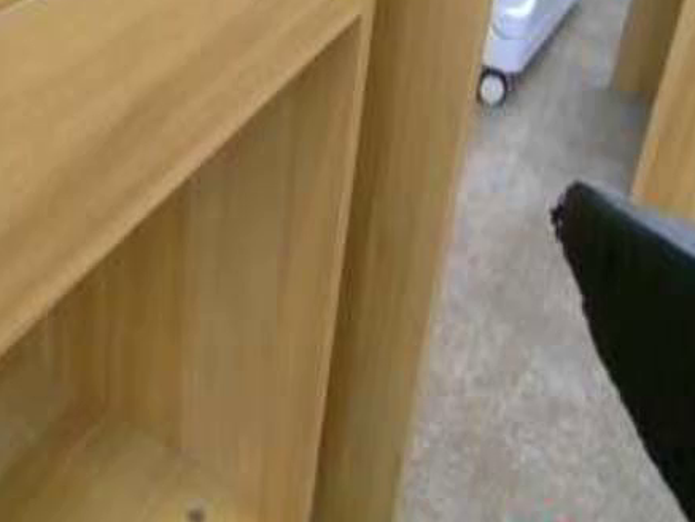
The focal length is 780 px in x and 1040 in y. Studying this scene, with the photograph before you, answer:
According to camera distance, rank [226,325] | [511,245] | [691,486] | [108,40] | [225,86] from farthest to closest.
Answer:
[511,245] → [226,325] → [225,86] → [108,40] → [691,486]

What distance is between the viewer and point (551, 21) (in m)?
1.445

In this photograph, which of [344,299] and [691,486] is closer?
[691,486]

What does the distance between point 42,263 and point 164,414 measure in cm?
39.2

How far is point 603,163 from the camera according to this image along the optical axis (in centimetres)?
134.1

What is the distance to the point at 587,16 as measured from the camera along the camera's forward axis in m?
1.799

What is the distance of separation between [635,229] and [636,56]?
58.27 inches

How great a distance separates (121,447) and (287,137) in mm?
255

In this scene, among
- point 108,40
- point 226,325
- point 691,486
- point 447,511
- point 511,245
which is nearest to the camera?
point 691,486

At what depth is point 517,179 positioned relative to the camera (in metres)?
1.265

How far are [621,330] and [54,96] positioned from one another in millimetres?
187

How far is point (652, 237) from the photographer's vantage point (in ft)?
0.364

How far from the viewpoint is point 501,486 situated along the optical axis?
0.825m

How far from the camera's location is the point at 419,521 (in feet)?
2.545

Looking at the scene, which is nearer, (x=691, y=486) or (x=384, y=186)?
(x=691, y=486)

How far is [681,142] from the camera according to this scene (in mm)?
1199

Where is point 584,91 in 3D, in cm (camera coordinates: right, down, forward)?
(42.6, -23.7, 152.9)

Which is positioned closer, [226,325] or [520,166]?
[226,325]

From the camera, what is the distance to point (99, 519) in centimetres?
57.2

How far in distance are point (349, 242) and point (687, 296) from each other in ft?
1.647

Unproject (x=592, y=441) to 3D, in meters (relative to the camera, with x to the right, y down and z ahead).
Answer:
(0.251, 0.141, 0.889)

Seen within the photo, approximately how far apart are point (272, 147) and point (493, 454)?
0.443 metres

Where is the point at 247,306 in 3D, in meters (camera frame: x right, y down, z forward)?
(-0.075, 0.025, 0.565)
